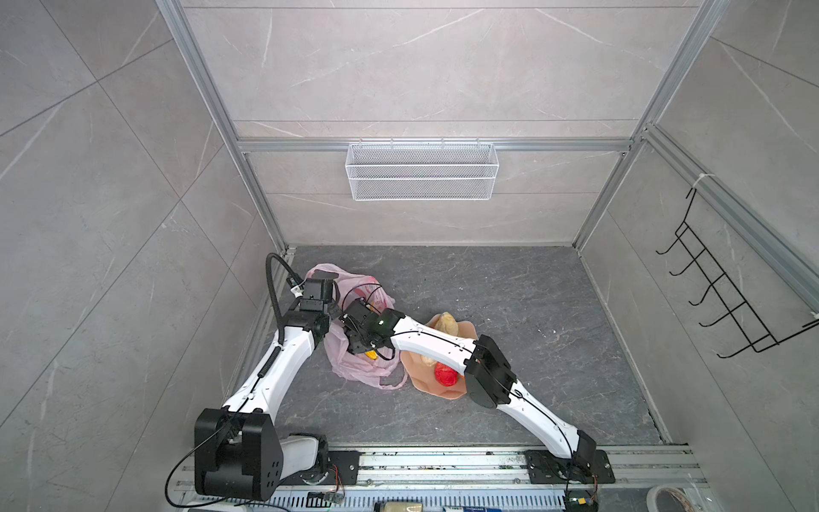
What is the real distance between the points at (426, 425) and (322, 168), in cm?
83.5
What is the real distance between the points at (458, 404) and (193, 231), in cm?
82.3
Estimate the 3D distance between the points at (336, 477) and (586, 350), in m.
0.779
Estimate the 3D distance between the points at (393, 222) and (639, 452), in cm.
99.9
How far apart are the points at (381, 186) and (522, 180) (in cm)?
47.9
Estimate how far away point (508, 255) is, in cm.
120.9
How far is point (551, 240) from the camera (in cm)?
127.0
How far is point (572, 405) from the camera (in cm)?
84.7
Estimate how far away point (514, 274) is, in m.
1.148
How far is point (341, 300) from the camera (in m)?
0.720
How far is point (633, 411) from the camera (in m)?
0.837
